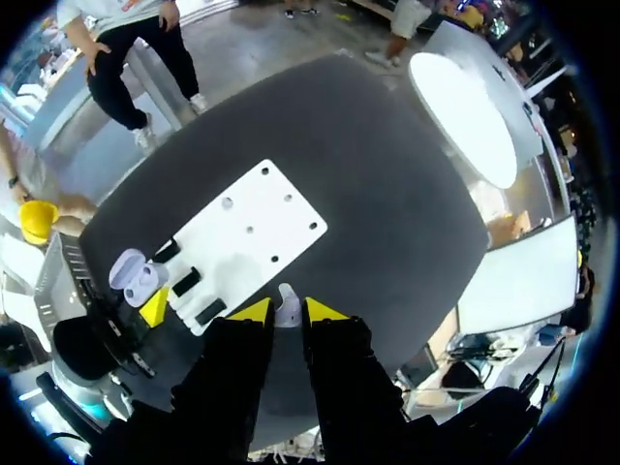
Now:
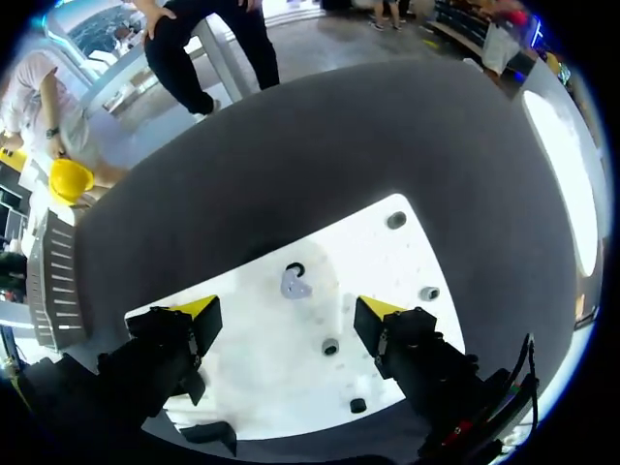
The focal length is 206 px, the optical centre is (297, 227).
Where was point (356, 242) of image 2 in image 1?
[249, 184]
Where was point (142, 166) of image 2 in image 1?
[131, 177]
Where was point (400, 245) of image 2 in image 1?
[269, 181]
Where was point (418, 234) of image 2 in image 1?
[278, 175]
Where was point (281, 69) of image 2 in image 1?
[198, 71]
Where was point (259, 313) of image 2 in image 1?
[216, 224]
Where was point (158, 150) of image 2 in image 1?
[139, 165]
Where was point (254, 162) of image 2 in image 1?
[199, 161]
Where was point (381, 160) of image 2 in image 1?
[258, 146]
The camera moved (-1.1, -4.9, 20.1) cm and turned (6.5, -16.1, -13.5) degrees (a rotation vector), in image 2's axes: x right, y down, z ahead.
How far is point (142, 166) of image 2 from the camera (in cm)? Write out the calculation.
In image 1: (131, 177)
Lens distortion: too large to triangulate
Estimated depth ≈ 20.4 cm
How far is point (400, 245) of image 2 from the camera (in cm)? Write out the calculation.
In image 1: (269, 181)
Lens distortion: too large to triangulate
Estimated depth ≈ 13.2 cm
